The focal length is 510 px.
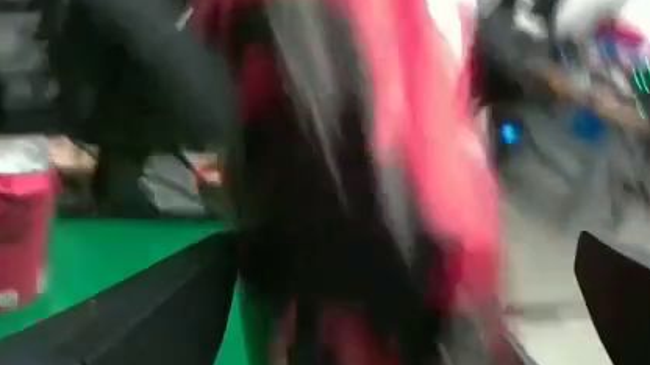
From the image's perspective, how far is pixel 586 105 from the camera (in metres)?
2.822

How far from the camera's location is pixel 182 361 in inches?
3.31

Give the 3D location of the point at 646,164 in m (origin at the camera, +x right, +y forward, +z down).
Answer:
(2.006, 2.967, -0.112)

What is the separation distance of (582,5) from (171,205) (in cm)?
349.6

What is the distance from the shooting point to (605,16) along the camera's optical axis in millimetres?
3185

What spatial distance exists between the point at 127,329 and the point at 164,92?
0.053m

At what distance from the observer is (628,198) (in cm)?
309.6

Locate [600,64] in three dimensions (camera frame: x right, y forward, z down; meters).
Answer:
(1.763, 3.052, -0.754)

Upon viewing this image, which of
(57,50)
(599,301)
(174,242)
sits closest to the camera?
(599,301)

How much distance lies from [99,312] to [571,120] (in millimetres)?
3391

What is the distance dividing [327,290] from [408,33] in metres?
0.052

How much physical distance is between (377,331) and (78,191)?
507mm

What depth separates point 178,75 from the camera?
0.340 feet

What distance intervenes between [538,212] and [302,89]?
127.73 inches

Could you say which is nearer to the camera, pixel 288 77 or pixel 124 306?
pixel 124 306

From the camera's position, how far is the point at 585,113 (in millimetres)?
2979

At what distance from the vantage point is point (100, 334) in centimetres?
6.6

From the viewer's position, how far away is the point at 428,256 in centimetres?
9.3

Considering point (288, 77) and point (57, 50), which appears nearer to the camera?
point (288, 77)

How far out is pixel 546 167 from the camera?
10.412 feet

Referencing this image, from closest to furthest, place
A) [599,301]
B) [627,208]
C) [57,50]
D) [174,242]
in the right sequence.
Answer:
[599,301], [57,50], [174,242], [627,208]

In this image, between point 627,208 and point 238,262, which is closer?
point 238,262

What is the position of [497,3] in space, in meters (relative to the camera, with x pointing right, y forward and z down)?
(0.070, 0.197, -0.073)
